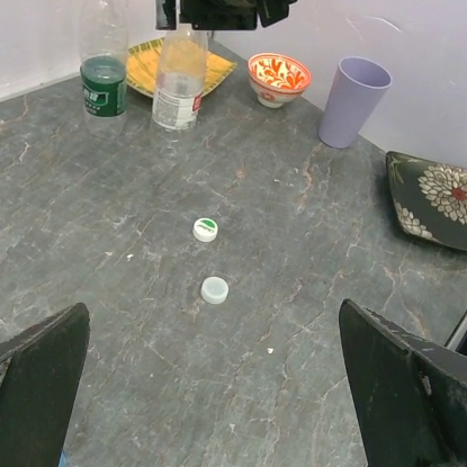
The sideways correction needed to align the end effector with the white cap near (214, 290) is 0.4 cm left.
